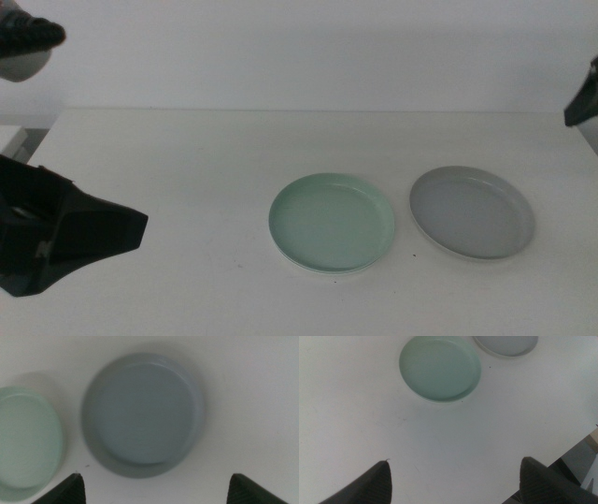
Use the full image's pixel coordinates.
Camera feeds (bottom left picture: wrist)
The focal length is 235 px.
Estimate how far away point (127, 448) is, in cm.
35.6
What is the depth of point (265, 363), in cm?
32.3
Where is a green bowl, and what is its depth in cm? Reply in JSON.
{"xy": [18, 440], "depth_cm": 40.2}
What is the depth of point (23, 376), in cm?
41.6
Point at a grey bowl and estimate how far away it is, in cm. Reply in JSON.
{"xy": [140, 414], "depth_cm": 35.5}
